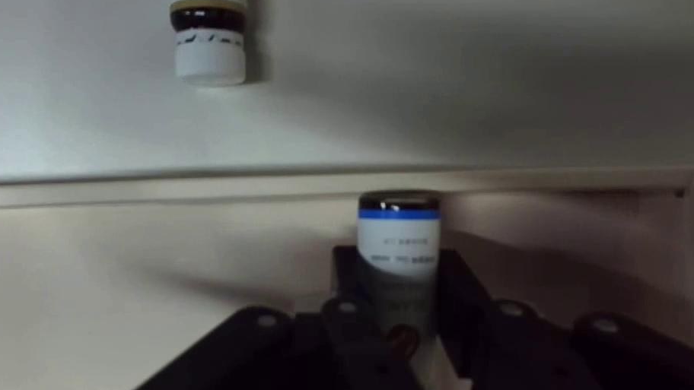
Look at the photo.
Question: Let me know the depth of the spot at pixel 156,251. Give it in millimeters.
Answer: ~178 mm

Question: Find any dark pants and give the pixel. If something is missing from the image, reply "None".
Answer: None

